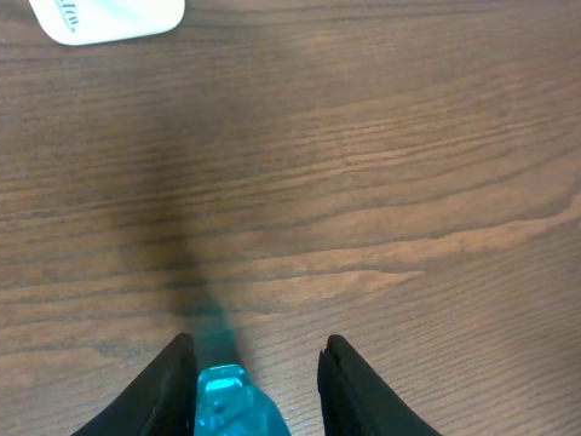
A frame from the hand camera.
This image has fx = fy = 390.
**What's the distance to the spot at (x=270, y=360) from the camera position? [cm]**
22.8 centimeters

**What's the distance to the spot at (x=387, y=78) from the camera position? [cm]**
29.0 centimeters

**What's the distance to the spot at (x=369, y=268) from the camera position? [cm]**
25.6 centimeters

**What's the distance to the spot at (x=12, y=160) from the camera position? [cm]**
21.3 centimeters

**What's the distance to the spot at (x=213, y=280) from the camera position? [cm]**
22.9 centimeters

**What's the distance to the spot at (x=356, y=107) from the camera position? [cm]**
27.8 centimeters

